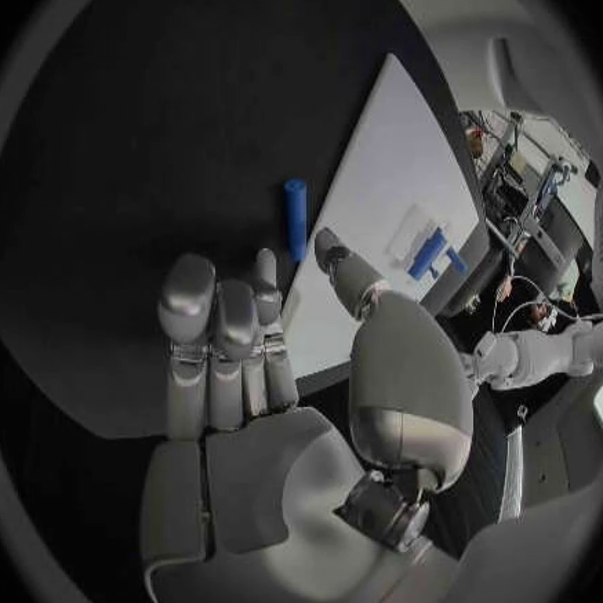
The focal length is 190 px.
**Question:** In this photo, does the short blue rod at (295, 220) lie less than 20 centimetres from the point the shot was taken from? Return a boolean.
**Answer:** True

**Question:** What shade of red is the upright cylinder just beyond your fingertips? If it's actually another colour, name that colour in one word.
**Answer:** Blue

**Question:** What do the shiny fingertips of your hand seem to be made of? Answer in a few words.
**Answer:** Metal or metallic-coated plastic

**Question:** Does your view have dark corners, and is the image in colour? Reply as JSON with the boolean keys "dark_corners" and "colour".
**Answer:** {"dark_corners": true, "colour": true}

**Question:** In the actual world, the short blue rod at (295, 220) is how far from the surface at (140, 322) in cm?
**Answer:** Looks like 15.6 centimetres.

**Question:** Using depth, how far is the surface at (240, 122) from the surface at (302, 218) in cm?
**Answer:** Estimated: 6.5 centimetres.

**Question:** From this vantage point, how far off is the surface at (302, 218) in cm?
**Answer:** Approximately 12.4 centimetres.

